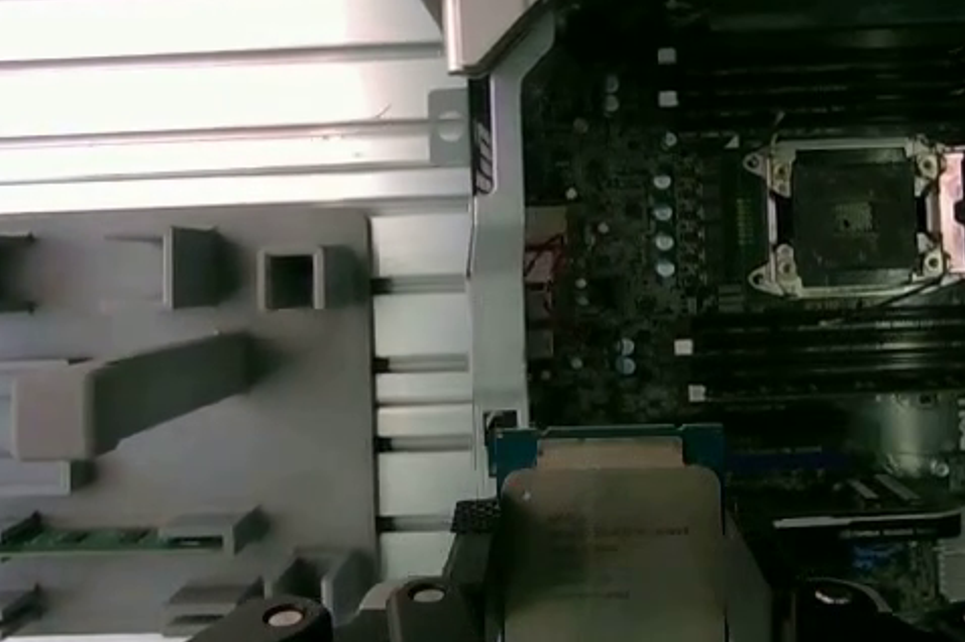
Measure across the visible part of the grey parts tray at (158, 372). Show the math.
Actual span ≈ 20.7 cm
Edge pixels: (144, 212), (155, 630)
Span in the image = √((155 − 144)² + (630 − 212)²) = 418 px
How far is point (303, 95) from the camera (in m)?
0.409
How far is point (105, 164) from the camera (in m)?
0.409
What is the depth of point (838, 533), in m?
0.307
